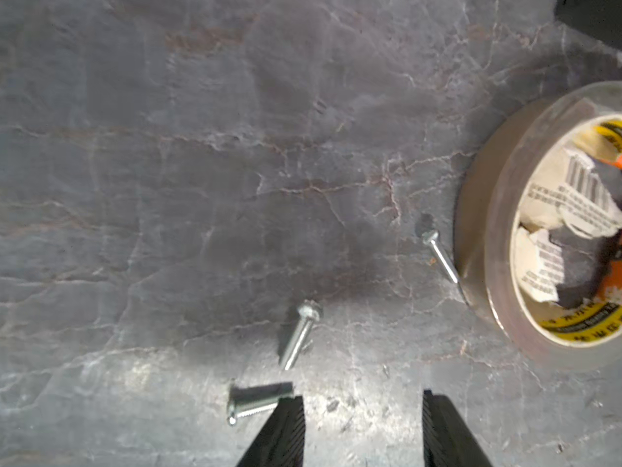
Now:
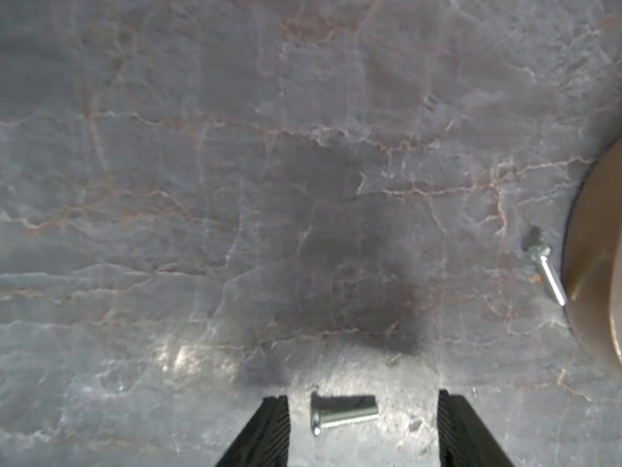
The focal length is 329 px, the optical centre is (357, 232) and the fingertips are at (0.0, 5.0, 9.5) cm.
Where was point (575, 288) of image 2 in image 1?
[465, 267]
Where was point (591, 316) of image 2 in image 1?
[479, 292]
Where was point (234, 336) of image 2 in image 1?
[144, 338]
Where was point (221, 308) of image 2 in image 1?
[127, 312]
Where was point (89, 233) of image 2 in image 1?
out of view
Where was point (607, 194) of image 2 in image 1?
[480, 183]
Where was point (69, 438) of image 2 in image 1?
out of view
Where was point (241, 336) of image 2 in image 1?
[151, 338]
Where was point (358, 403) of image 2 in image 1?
[275, 391]
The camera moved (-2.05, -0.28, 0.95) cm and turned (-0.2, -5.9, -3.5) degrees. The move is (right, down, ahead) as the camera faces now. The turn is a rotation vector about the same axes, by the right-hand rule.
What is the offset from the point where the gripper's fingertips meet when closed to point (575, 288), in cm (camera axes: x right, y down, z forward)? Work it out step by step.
In image 1: (465, 267)
Lens distortion: small
Without the rotation = (465, 267) rotated by (0.2, 5.9, 3.5) degrees = (501, 275)
Shift in x = 501 − 575 = -74 px
Pixels from centre = 501 − 357 = 144 px
Depth = (focal length × move right − pixels from centre × move ahead) / shift = (329 × (-2.05) − 144 × 0.95) / (-74) = (-674.45 − 136.8) / (-74) = -811.25 / (-74) = 11.0 cm
Right of the camera = (x − centre x) × depth / focal length = (575 − 357) × 11.0 / 329 = 7.3 cm
Down from the camera = (y − centre y) × depth / focal length = (288 − 232) × 11.0 / 329 = 1.9 cm
Offset = (right, down, depth) − fingertips = (7.3, 1.9, 11.0) − (0.0, 5.0, 9.5) = (7.3, -3.1, 1.5) cm
Between the fingers? no
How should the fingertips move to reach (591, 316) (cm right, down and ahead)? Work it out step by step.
In image 1: (479, 292)
Lens distortion: small
Without the rotation = (479, 292) rotated by (0.2, 5.9, 3.5) degrees = (515, 302)
Shift in x = 515 − 591 = -76 px
Pixels from centre = 515 − 357 = 158 px
Depth = (focal length × move right − pixels from centre × move ahead) / shift = (329 × (-2.05) − 158 × 0.95) / (-76) = (-674.45 − 150.1) / (-76) = -824.55 / (-76) = 10.8 cm
Right of the camera ≈ 7.7 cm
Down from the camera ≈ 2.6 cm
Offset = (right, down, depth) − fingertips = (7.7, 2.6, 10.8) − (0.0, 5.0, 9.5) = (7.7, -2.4, 1.3) cm
Between the fingers? no
